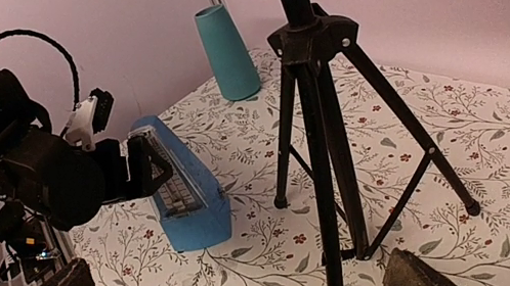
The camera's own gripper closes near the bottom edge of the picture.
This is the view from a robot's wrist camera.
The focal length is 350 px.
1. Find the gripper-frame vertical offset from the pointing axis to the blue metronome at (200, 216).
down 24.3 cm
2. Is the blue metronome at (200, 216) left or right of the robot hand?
left
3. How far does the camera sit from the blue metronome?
~44.9 cm
